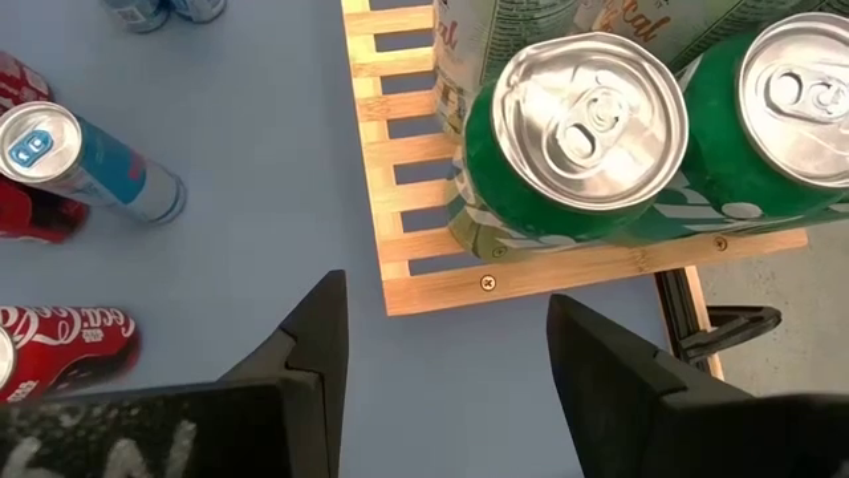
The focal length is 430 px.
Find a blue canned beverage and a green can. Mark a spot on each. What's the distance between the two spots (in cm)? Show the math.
Blue canned beverage: pixel (63, 157), depth ≈ 25.7 cm
Green can: pixel (764, 166), depth ≈ 12.5 cm
Difference in the image plane ≈ 32.2 cm
Depth difference = 25.7 − 12.5 = 13.2 cm
Distance = √(difference in the image plane² + depth difference²) = √(32.2² + 13.2²) = 34.8 cm
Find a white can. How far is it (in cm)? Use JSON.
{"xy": [487, 28], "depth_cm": 14.9}
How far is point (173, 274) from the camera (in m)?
0.376
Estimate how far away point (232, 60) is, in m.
0.414
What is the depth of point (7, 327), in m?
0.254
